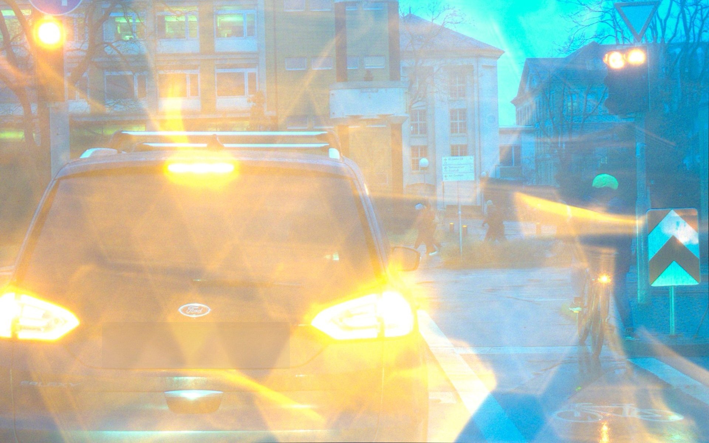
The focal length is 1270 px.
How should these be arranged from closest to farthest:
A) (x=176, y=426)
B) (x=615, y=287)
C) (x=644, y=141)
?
(x=176, y=426), (x=615, y=287), (x=644, y=141)

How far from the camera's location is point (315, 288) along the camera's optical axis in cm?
478

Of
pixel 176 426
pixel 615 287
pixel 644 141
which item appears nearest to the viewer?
pixel 176 426

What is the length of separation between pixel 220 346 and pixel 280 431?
0.39m

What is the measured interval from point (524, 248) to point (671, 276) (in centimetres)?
146

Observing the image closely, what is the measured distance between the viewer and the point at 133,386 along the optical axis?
15.3 feet

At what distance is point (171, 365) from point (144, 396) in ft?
0.49

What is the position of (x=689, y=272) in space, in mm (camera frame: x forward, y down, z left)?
(12382, 539, -3303)

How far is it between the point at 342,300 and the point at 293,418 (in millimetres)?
472

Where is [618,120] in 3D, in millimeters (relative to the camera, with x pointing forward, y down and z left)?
(12454, -946, -2623)

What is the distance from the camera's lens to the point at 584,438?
486 inches

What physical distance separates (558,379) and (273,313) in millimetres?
8186

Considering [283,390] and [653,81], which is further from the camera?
[653,81]

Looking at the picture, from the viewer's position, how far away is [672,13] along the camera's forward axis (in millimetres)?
15215

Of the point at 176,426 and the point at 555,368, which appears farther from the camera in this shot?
the point at 555,368

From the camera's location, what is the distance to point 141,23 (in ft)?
41.9

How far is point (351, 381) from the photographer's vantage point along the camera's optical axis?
472cm

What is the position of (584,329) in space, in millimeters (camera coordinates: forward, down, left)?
(12496, 1103, -2293)

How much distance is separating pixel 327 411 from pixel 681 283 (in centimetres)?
839

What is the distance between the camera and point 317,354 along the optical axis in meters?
4.71

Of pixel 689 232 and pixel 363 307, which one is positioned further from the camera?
pixel 689 232

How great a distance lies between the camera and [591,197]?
41.2ft

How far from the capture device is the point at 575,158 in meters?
12.5
